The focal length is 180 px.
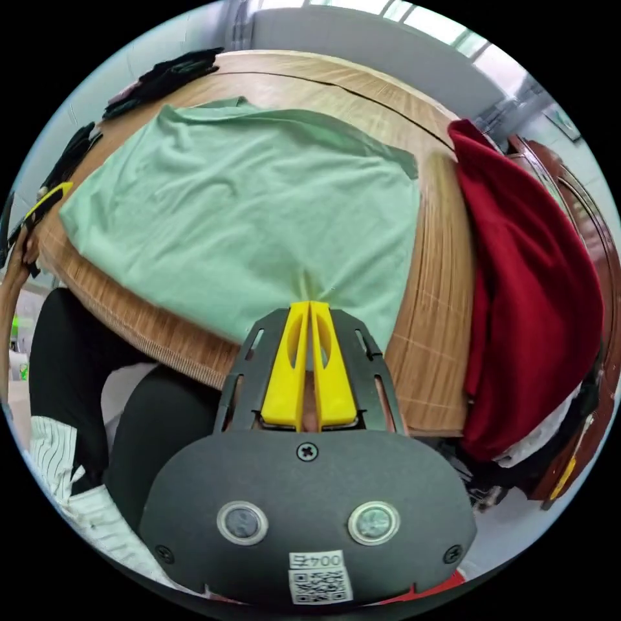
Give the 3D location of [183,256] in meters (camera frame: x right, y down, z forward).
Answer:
(-0.164, -0.077, 0.190)

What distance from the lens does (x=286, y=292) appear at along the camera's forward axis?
0.680 ft

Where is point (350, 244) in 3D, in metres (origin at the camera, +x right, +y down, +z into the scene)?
(0.054, -0.095, 0.225)

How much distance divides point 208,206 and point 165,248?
83 mm

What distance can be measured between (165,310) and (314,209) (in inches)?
9.43

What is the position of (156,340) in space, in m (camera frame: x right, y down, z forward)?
(-0.197, 0.031, 0.177)

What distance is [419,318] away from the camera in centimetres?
25.2

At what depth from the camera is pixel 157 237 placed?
0.606 ft

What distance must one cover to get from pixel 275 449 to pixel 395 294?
0.223m

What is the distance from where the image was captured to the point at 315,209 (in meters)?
0.227

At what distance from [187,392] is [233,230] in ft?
0.715

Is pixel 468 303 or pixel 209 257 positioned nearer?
pixel 209 257

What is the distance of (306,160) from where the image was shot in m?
0.237

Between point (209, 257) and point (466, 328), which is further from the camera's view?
point (466, 328)

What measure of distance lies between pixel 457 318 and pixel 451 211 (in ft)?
0.885

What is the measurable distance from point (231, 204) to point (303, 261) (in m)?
0.134

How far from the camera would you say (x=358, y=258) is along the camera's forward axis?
0.730 ft

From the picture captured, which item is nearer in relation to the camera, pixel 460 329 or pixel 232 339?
pixel 232 339

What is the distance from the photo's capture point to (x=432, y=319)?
25.7 cm

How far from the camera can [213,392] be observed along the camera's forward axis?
19.6cm

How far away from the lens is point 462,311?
0.274 m
